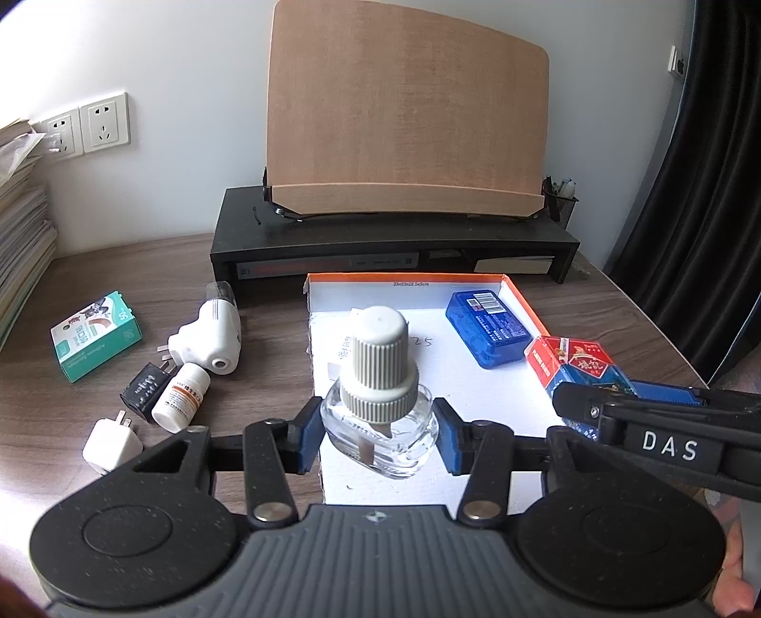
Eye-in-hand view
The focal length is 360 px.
Is it the black monitor stand or the small white pill bottle that's farther from the camera?
The black monitor stand
Say the depth of the blue case.
Approx. 0.346m
Which is closest to the camera between the orange-rimmed white tray and the green box?
The green box
